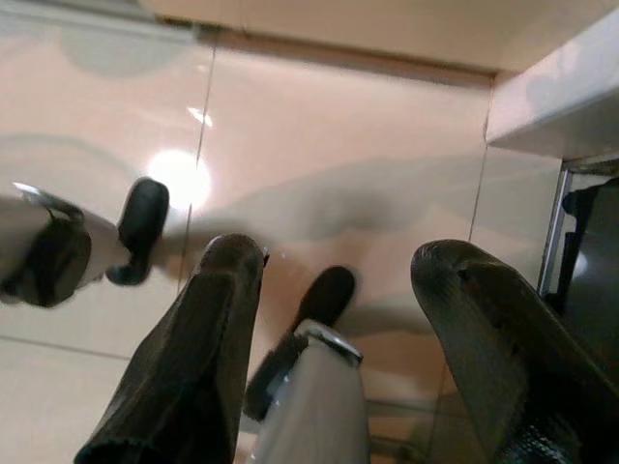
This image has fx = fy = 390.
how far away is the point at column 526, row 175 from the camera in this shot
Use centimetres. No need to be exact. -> 66 centimetres
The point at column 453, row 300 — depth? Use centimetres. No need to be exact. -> 8 centimetres
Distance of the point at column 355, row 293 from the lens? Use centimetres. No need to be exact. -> 68 centimetres
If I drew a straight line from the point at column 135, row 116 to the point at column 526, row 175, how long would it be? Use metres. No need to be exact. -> 0.67 metres
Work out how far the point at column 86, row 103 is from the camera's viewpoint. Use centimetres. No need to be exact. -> 67 centimetres
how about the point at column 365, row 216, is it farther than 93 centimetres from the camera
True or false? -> False
